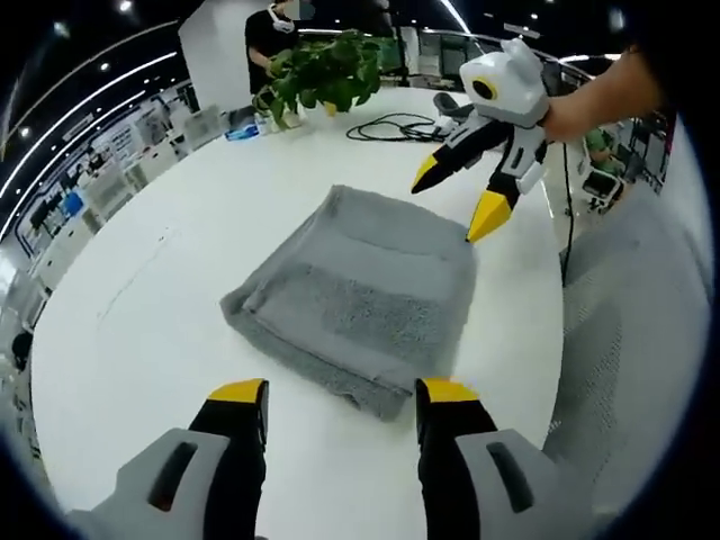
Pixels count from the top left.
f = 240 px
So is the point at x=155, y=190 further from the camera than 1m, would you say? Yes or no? no
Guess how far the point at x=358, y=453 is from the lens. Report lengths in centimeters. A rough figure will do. Depth: 13cm.
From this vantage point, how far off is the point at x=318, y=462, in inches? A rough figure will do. Depth: 5in.
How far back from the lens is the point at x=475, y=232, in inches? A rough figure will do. 7in or so.
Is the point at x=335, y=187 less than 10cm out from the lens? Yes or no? no
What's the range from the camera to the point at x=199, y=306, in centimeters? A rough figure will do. Estimated at 23cm.
